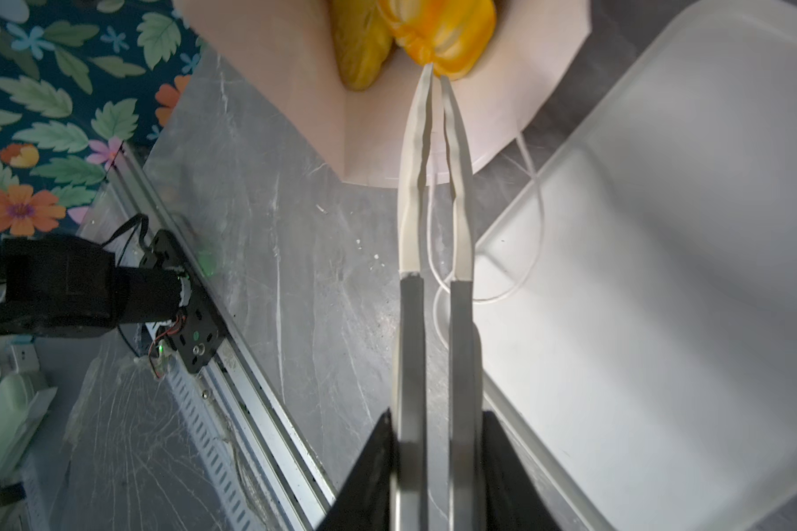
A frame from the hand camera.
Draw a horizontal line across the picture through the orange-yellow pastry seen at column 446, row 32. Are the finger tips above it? No.
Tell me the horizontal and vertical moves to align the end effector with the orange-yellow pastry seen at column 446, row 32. Lining the jaws up with the orange-yellow pastry seen at column 446, row 32 requires a translation of 1.0 cm to the right and 12.5 cm up.
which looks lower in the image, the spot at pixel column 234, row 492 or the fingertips In the image, the spot at pixel column 234, row 492 appears lower than the fingertips.
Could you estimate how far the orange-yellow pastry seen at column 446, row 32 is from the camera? The depth of the orange-yellow pastry seen at column 446, row 32 is 20.8 cm.
